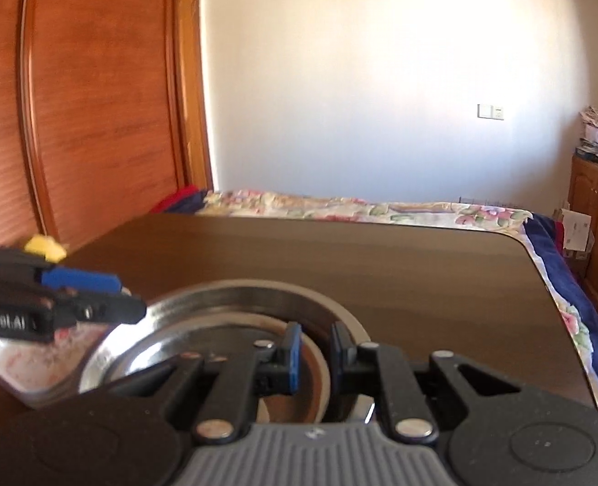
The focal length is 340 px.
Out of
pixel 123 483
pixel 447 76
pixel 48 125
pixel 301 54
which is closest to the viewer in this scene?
pixel 123 483

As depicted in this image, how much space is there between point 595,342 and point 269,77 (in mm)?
2271

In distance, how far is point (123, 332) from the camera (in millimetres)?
179

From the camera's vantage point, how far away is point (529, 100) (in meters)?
1.56

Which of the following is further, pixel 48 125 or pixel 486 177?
pixel 486 177

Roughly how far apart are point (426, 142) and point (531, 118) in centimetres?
71.5

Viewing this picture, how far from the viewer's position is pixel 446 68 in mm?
1695

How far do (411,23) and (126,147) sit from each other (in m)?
1.73

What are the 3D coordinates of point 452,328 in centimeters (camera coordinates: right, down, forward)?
(12.9, 7.2, 25.6)

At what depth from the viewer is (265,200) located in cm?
154.9

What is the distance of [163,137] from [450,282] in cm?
132.6

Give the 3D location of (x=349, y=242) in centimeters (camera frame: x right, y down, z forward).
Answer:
(6.6, -0.1, 43.2)

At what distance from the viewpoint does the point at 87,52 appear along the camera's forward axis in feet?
2.76

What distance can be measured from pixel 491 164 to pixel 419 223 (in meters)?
1.04

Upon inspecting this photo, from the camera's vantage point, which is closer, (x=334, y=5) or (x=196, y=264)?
(x=196, y=264)

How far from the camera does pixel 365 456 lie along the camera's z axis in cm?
4.9

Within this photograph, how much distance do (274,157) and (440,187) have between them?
45.02 inches

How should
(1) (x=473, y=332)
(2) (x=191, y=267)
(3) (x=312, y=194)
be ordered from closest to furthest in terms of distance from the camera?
(1) (x=473, y=332) < (2) (x=191, y=267) < (3) (x=312, y=194)

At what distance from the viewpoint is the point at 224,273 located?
37.9 centimetres

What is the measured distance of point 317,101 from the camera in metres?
2.06

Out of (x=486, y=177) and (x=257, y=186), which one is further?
(x=257, y=186)

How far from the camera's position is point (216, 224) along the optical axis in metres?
0.54

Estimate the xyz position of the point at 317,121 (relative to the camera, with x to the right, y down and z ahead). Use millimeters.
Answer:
(113, -800, 2117)
